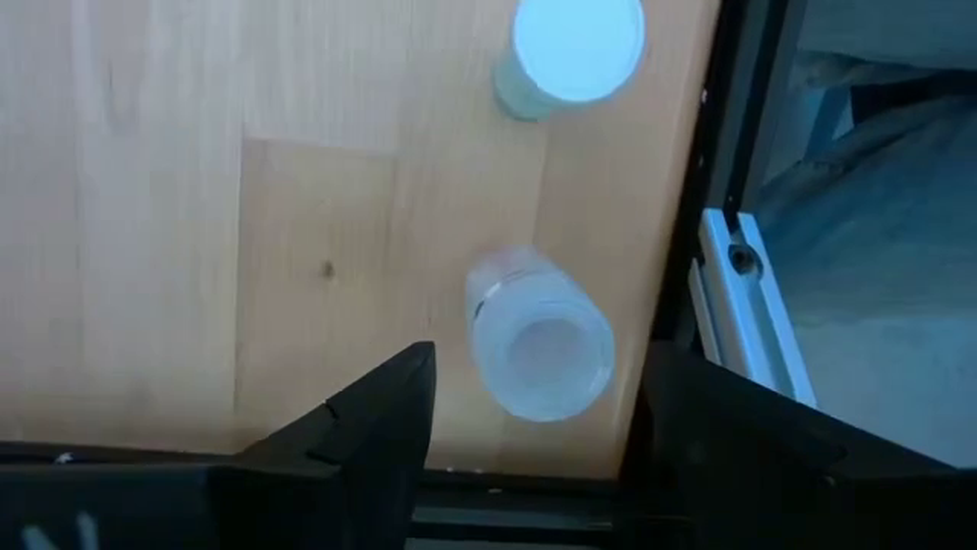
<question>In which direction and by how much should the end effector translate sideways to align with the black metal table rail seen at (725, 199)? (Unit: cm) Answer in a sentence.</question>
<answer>In the left-right direction, the black metal table rail seen at (725, 199) is displaced from the claw by 6.9 cm right.</answer>
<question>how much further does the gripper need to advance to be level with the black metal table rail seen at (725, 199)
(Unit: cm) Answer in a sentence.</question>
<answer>For the fingertips to be even with the black metal table rail seen at (725, 199), the arm must advance 7.1 cm.</answer>
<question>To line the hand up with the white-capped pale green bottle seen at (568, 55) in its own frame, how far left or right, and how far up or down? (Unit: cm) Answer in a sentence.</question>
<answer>The alignment correction needed for the white-capped pale green bottle seen at (568, 55) in the gripper's own frame is 0.4 cm right and 6.3 cm up.</answer>
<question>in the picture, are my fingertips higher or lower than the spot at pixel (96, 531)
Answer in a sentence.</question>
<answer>In the picture, the fingertips appear higher than the spot at pixel (96, 531).</answer>
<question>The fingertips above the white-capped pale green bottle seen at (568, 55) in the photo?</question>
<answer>No.</answer>
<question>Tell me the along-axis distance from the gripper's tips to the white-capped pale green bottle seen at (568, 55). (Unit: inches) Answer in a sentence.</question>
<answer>Measured along the approach axis, the fingertips are short of the white-capped pale green bottle seen at (568, 55) by 0.3 in.</answer>
